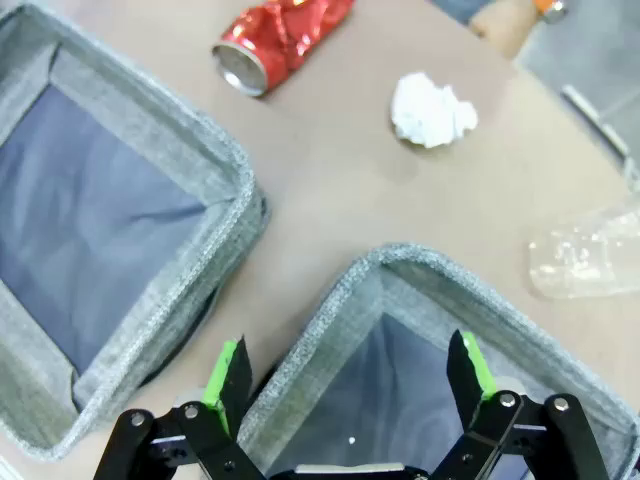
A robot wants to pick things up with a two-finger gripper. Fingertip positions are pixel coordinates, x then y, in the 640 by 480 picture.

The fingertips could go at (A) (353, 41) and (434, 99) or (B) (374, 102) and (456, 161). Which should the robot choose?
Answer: B

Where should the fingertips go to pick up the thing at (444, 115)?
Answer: [[381, 81], [462, 151]]

